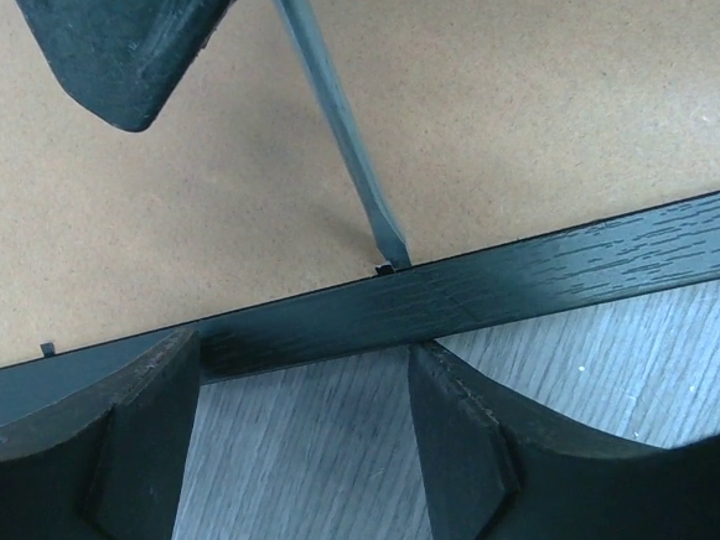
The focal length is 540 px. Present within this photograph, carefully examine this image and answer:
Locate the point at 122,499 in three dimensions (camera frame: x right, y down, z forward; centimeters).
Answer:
(-3.9, 3.7, 8.2)

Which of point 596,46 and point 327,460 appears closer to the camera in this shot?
point 596,46

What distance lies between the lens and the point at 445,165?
149 millimetres

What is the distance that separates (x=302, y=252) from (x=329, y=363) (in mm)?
38

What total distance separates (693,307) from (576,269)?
33mm

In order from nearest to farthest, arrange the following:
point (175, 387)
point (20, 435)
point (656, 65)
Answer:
point (20, 435) → point (175, 387) → point (656, 65)

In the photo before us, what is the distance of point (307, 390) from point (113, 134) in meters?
0.10

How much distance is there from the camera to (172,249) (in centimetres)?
16.3

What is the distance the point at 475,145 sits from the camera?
14.7 cm

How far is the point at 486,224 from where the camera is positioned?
14.7 cm

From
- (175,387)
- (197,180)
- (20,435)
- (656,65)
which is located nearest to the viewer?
(20,435)

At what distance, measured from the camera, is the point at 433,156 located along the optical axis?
0.15 metres

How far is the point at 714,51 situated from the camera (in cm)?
13.7

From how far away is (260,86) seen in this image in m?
0.16

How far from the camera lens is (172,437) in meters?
0.11

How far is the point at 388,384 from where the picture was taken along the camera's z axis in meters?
0.16

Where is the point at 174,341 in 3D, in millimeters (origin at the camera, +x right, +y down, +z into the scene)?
(-47, 18, 130)

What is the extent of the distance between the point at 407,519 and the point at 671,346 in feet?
0.29

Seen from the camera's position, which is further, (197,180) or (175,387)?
(197,180)

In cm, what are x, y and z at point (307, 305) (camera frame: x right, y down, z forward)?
(-1.5, 1.0, 15.2)

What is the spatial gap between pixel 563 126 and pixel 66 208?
0.15m

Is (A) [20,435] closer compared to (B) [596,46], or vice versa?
(A) [20,435]

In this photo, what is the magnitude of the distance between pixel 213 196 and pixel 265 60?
4.3 centimetres
